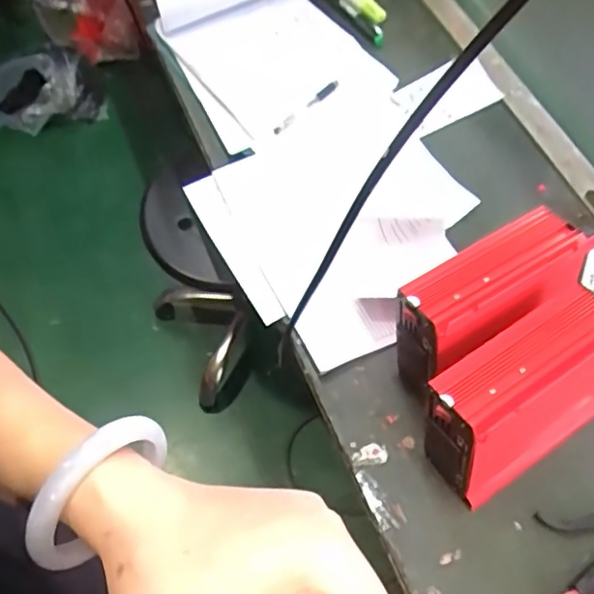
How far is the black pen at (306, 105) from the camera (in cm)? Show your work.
Edge pixels: (273, 133), (338, 81)
Physical size across the view ≈ 11.0 cm
Size in pixels = √((338 − 273)² + (133 − 81)²) = 83 px
Focal length ≈ 600 px
Distance from the camera = focal length × physical size / size in pixels = 600 × 11.0 / 83 = 79.5 cm
